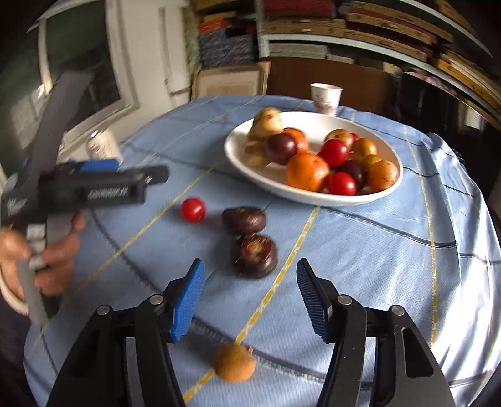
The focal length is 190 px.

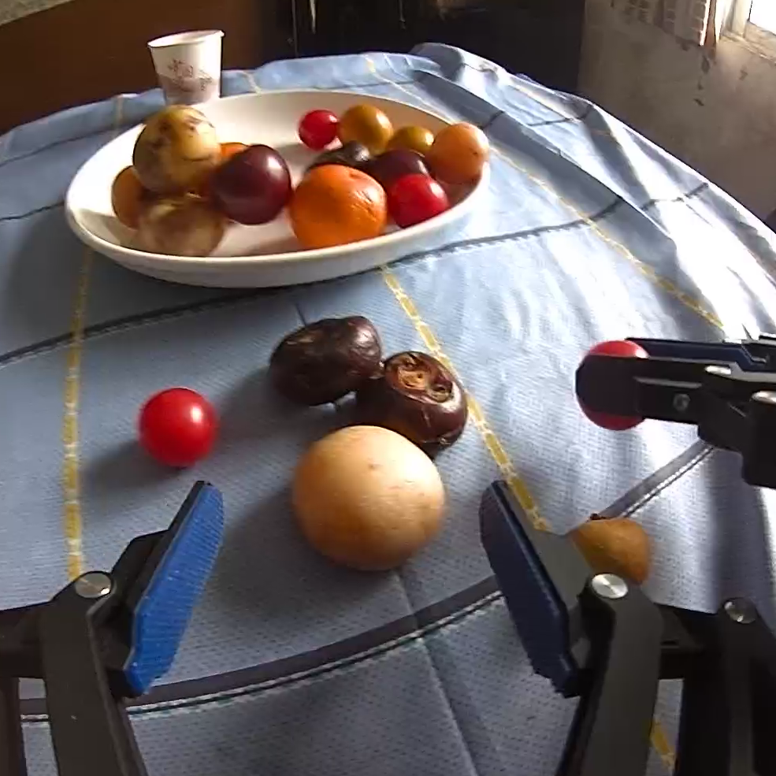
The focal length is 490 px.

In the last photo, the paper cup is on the left.
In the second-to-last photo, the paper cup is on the right.
